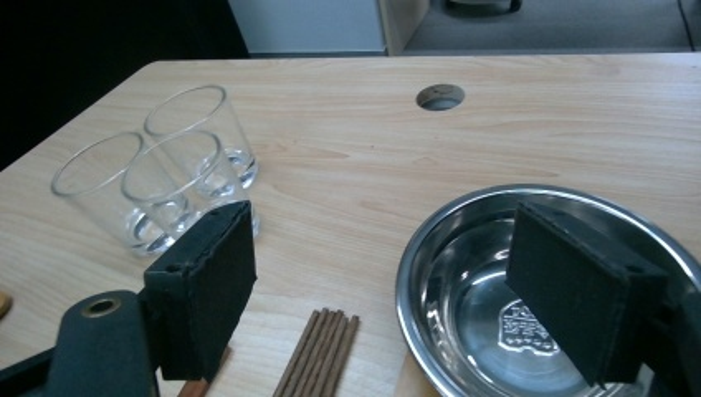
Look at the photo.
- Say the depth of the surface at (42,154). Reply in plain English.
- The camera sees the surface at (42,154) at a depth of 492 millimetres.
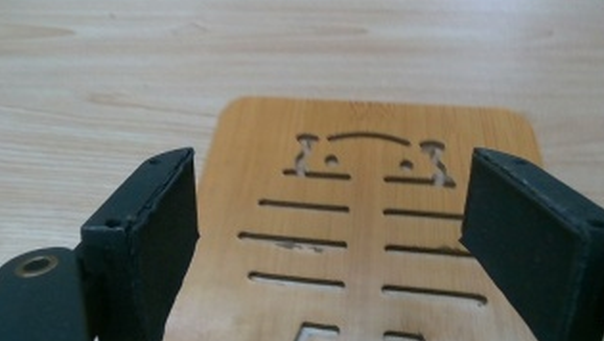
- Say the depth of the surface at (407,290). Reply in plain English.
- The camera sees the surface at (407,290) at a depth of 148 millimetres.
